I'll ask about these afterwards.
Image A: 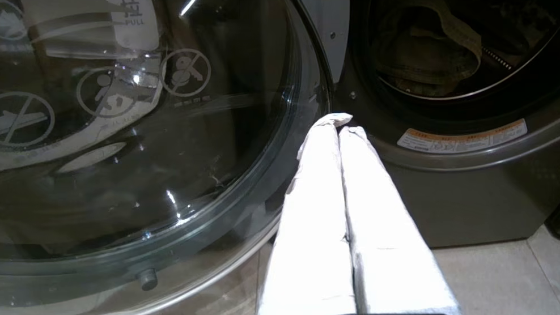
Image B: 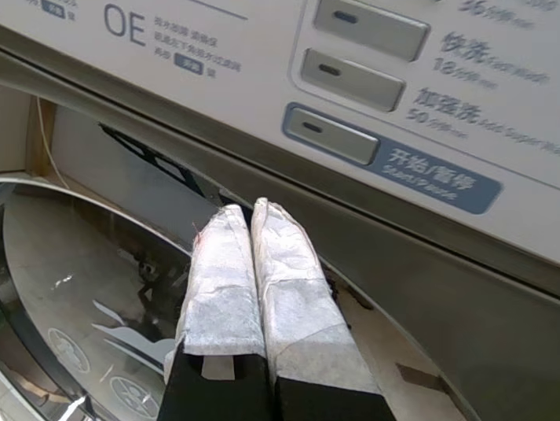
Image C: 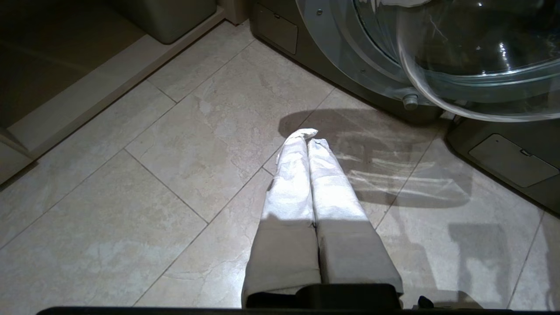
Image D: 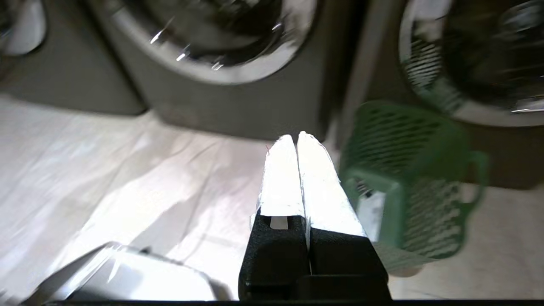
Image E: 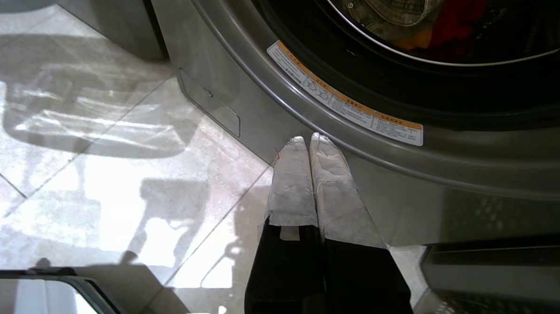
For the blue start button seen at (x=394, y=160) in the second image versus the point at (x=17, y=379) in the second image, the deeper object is the point at (x=17, y=379) in the second image.
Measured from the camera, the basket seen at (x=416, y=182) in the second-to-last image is 80.9 centimeters away.
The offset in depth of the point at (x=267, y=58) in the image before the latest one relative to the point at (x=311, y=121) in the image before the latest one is -17.6 centimeters.
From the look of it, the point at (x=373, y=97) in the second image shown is 14.7 centimeters from the camera.
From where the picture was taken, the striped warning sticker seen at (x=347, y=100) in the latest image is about 41.6 centimeters away.
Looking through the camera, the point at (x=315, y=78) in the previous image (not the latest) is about 74.1 centimeters away.
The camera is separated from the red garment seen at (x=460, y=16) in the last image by 50.2 centimeters.
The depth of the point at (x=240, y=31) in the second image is 14.9 centimeters.
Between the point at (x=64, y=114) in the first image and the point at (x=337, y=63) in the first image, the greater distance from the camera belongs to the point at (x=64, y=114) in the first image.
